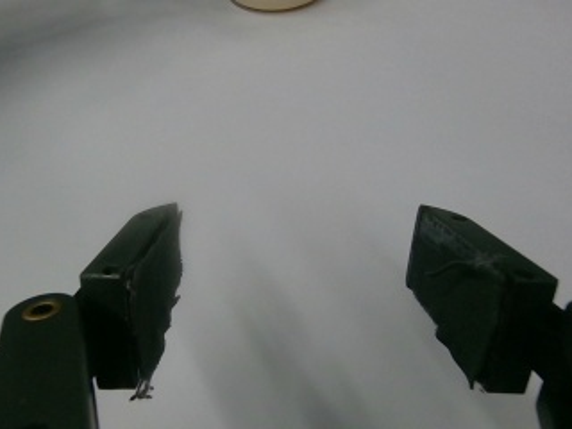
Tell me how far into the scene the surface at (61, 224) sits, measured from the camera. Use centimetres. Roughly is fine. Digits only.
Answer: 21
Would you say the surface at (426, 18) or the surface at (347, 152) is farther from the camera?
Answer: surface at (426, 18)
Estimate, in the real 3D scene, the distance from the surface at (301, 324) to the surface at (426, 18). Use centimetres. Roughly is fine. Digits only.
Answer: 29
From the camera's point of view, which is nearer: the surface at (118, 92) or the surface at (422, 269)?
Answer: surface at (422, 269)
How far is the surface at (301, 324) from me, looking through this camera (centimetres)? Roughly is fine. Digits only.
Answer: 18
